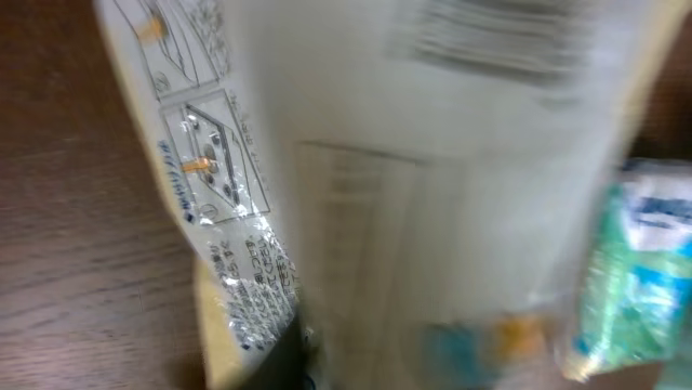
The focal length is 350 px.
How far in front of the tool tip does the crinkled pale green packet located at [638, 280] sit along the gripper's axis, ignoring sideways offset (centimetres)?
roughly 2.6 cm
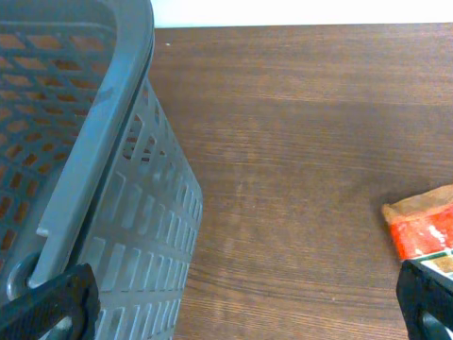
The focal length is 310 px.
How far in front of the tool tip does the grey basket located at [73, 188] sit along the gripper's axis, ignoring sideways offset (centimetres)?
roughly 3.3 cm
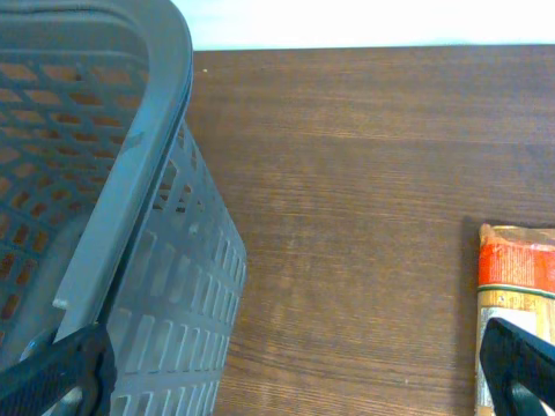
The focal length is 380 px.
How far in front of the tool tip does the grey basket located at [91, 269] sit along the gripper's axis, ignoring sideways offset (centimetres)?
roughly 3.0 cm
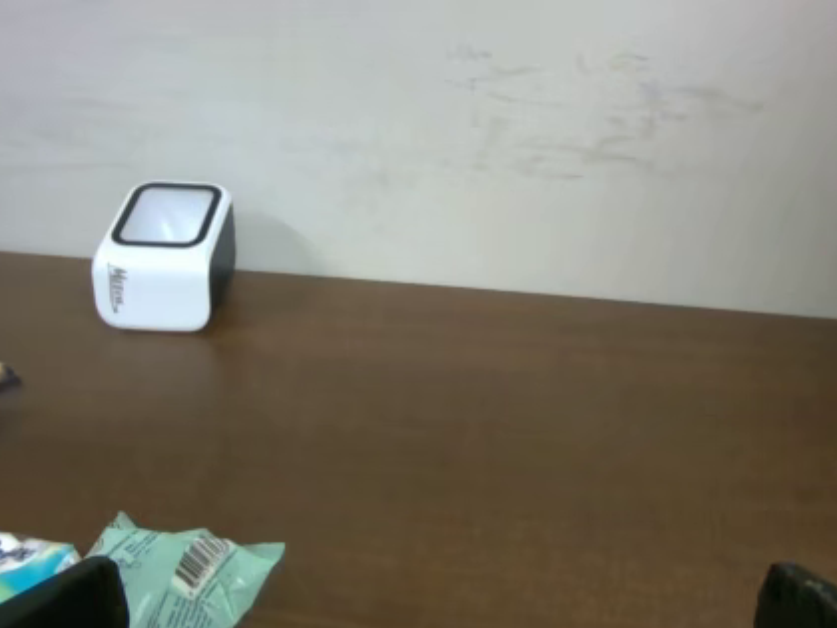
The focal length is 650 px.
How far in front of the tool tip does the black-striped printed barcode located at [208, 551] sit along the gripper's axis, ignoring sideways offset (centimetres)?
roughly 14.0 cm
